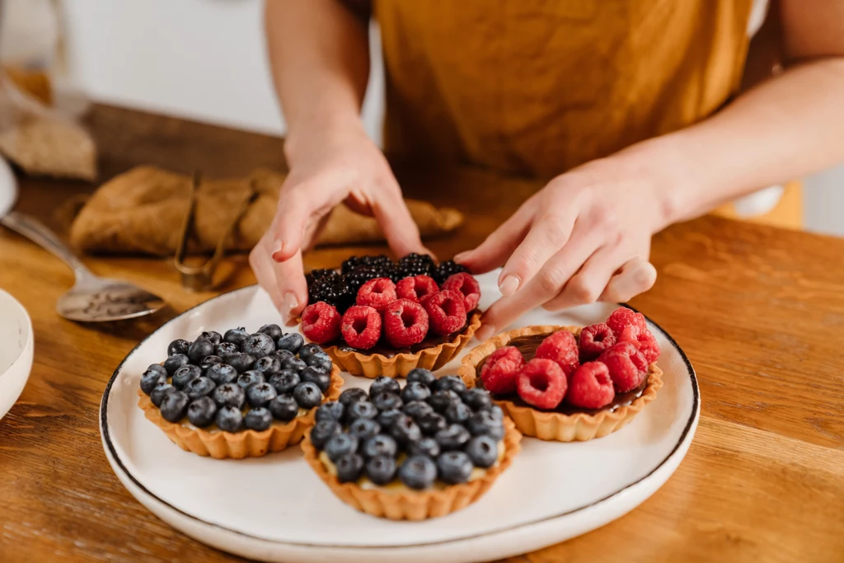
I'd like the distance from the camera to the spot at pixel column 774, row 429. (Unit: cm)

54.0

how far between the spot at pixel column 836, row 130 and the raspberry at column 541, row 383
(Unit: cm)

25.8

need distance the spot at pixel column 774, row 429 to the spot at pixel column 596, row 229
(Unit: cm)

12.9

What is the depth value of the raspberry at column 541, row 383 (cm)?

52.9

